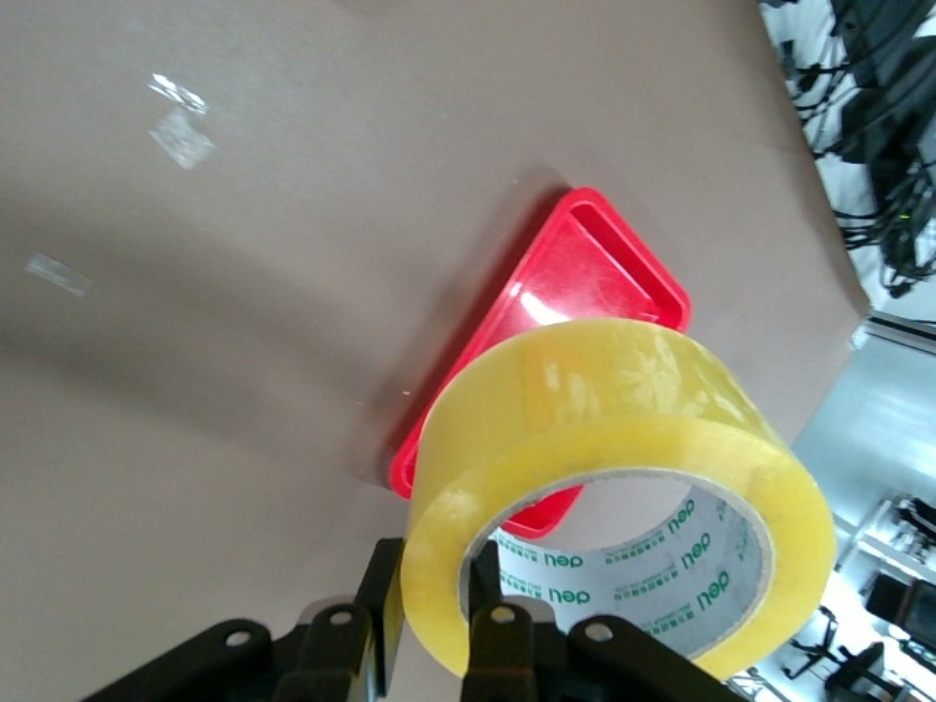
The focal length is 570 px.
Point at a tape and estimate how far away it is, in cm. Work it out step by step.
Pixel: (587, 401)
Opposite edges: (413, 494), (824, 501)
Apparent size = √((824 - 413)² + (501 - 494)²) = 411 px
Physical size ≈ 9.6 cm
Distance = focal length · physical size / apparent size = 570 · 9.6 / 411 = 13.3 cm
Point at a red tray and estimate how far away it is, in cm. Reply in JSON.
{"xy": [587, 266], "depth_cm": 59.5}
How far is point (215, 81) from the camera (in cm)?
35.7
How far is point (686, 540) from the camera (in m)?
0.177
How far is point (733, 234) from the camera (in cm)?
72.7
